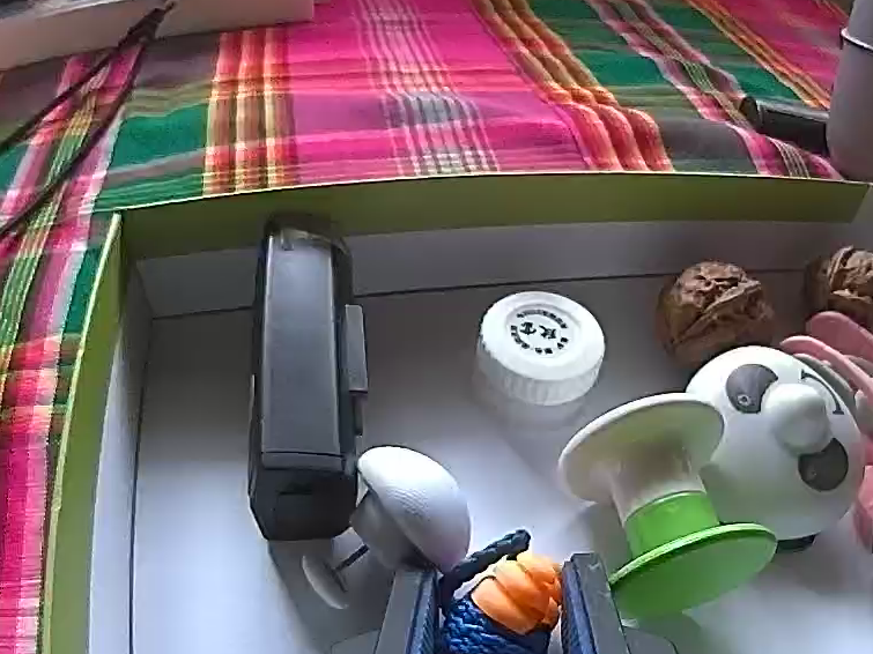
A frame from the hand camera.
[request] Which side of the frame, left or right, is free of the box at (179, 624)?
[reply] Right.
[request] In a y-up frame laid over the photo, is the y component of the offset vector from the white panda-faced toy at (783, 468) toward the white round cap at (539, 343) negative or positive?
[reply] Positive.
[request] If a scanner read this picture from top to bottom, which of the knotted toy at (494, 630) or the white round cap at (539, 343) would get scanned first?
[reply] The white round cap.
[request] Does a leftward nudge carry the box at (179, 624) away from the centre or toward the centre of the image?
[reply] Away from the centre.
[request] Trimming a strip off just one side edge, which side, left or right, would you crop to cut out the white round cap at (539, 343) but keep the white panda-faced toy at (783, 468)?
[reply] Left.
